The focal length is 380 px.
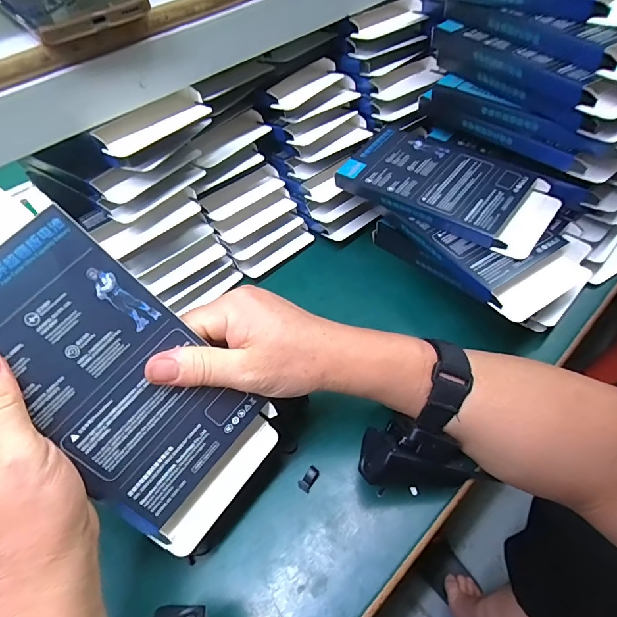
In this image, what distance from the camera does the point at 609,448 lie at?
242 mm

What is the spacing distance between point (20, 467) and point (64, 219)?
0.121 metres

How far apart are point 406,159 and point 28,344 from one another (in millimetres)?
349

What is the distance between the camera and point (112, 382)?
0.214 metres

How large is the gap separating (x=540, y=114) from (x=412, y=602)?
0.936m

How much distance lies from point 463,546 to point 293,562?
2.666ft

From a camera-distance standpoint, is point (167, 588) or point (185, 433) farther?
point (167, 588)

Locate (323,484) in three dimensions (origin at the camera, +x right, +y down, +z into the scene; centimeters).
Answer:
(1.1, 13.5, 29.4)

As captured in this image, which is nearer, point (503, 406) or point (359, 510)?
point (503, 406)

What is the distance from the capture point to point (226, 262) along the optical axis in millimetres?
412

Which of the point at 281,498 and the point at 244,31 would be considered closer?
the point at 281,498

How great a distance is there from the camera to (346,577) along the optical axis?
25.8cm

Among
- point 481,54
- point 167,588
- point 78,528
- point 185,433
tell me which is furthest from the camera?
point 481,54

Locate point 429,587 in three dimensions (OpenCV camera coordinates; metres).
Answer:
(0.260, 0.597, 0.823)

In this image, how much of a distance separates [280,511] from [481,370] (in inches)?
6.98

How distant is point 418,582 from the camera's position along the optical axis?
0.833 meters

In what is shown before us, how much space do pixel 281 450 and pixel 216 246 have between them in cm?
21.5

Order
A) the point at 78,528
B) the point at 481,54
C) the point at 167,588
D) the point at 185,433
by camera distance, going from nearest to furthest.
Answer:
the point at 78,528, the point at 185,433, the point at 167,588, the point at 481,54

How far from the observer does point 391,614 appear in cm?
82.1

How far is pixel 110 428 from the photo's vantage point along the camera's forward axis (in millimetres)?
213

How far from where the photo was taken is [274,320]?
22.7 cm

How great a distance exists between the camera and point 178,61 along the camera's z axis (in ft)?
1.007

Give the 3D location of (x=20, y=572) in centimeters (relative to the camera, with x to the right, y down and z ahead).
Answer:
(-12.2, 11.2, 16.3)
